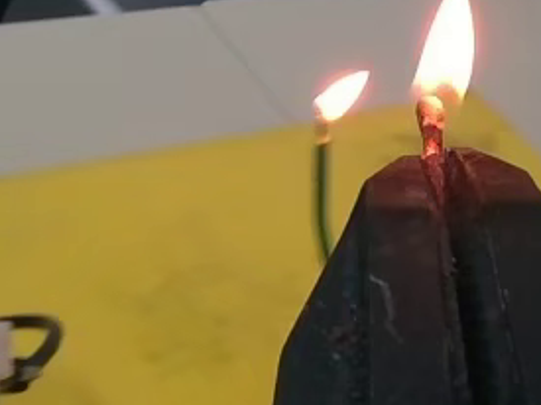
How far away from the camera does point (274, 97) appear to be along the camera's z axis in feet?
1.772

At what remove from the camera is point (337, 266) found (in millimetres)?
75

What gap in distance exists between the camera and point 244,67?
22.58 inches

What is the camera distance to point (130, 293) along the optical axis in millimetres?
377

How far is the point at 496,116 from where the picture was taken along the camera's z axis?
0.553 metres

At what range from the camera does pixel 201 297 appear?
378 mm

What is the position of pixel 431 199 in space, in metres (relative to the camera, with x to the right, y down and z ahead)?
(0.017, 0.000, 0.081)

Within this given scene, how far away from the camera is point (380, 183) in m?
0.083

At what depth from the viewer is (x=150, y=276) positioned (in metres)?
0.387

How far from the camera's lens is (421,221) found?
3.00 inches
